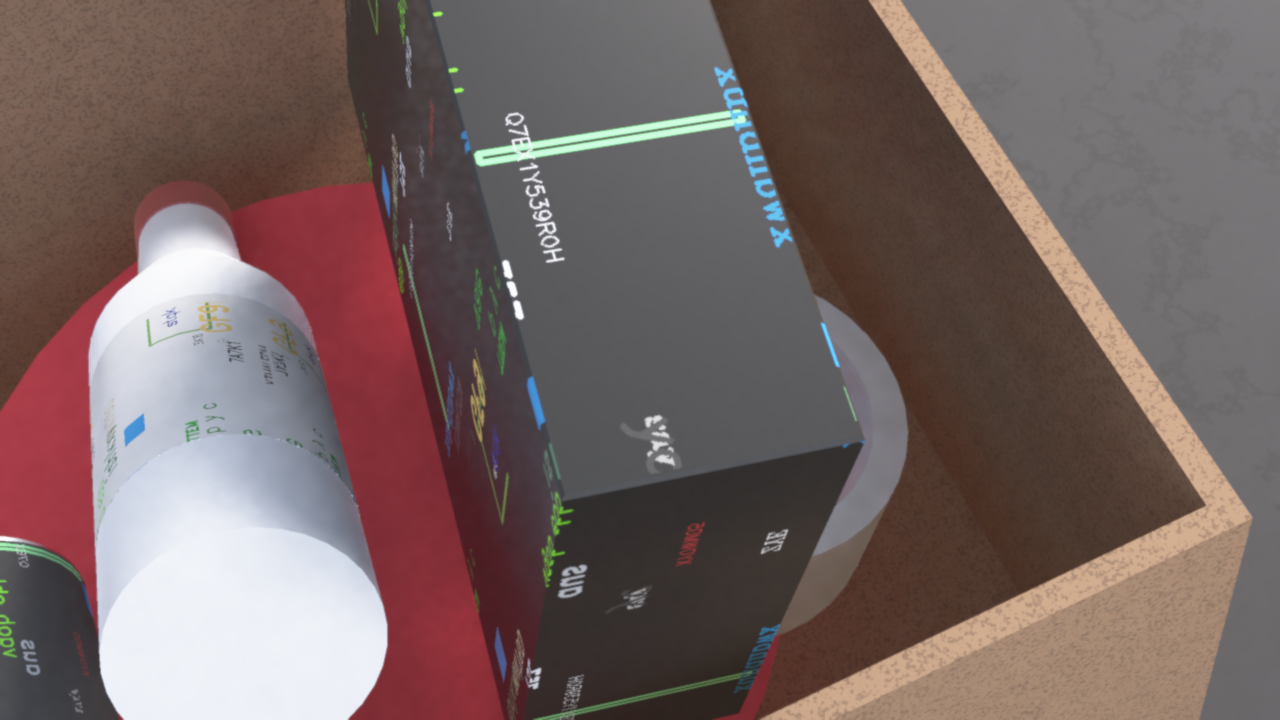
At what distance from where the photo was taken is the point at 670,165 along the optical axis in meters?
0.39

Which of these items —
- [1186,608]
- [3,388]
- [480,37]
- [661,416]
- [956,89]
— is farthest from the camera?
[3,388]

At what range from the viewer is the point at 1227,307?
699 millimetres

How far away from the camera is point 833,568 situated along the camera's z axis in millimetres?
541

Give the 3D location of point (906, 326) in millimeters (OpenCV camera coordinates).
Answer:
(86, -11, 642)

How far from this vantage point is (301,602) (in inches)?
16.56

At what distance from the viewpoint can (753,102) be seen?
72.2cm

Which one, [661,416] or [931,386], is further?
[931,386]

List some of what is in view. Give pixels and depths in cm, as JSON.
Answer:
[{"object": "bottle", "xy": [222, 490], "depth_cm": 42.2}]

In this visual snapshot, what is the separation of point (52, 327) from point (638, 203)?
35.8 centimetres

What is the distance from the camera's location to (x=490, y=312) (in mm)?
393

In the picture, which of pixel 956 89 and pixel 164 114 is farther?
pixel 164 114

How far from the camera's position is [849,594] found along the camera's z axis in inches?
26.20

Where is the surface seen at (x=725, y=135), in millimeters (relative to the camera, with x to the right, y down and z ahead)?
(17, -44, 394)

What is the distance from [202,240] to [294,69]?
82 mm

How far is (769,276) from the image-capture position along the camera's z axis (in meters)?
0.38

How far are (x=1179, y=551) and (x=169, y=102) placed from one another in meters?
0.35

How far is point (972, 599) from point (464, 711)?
0.585ft
